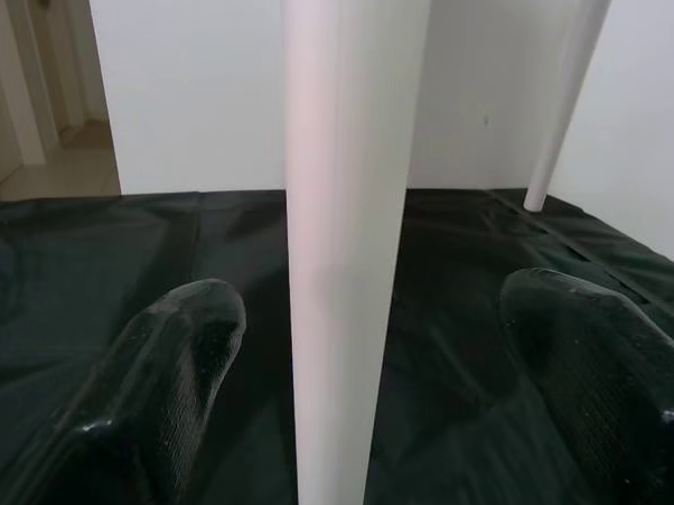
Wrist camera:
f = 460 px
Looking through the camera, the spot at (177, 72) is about 53.0 cm away.
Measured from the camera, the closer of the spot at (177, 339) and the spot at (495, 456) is the spot at (177, 339).
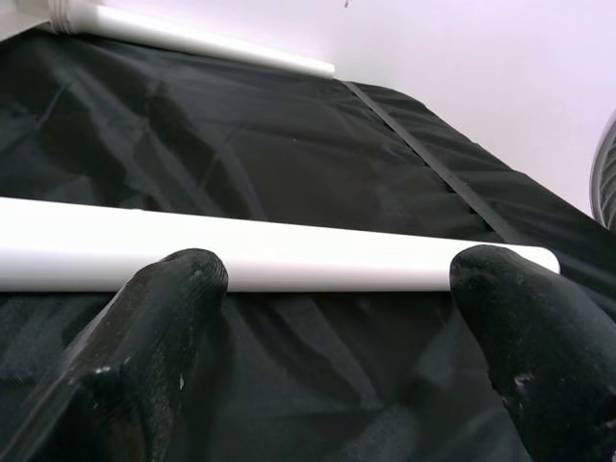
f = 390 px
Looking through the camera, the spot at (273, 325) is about 17.8 cm away.
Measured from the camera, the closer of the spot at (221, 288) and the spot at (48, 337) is the spot at (221, 288).
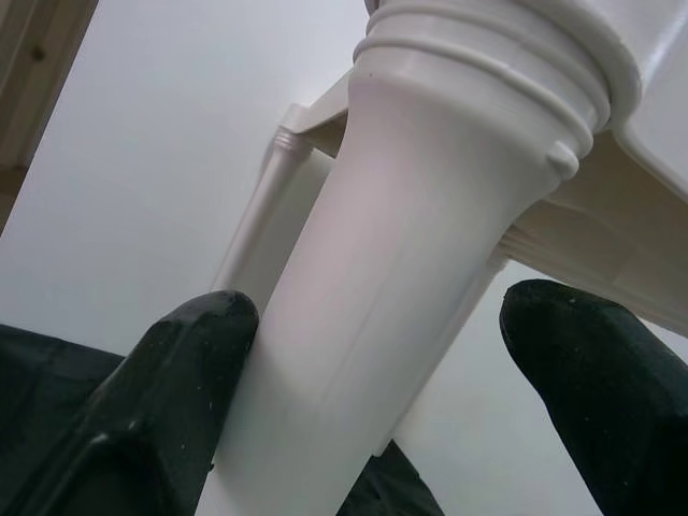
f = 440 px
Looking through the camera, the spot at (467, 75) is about 5.9 cm away.
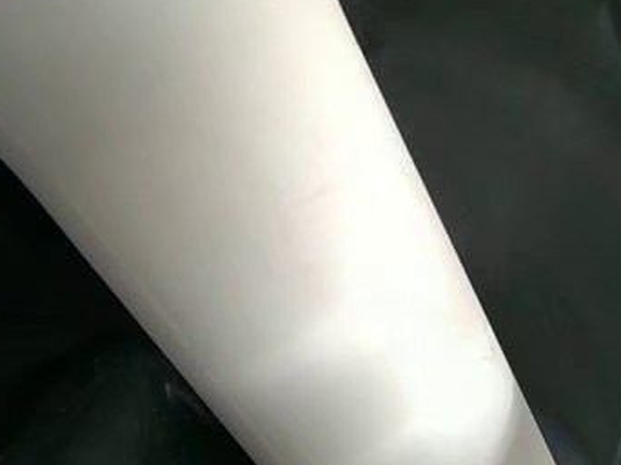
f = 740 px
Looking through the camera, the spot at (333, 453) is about 8.6 cm away.
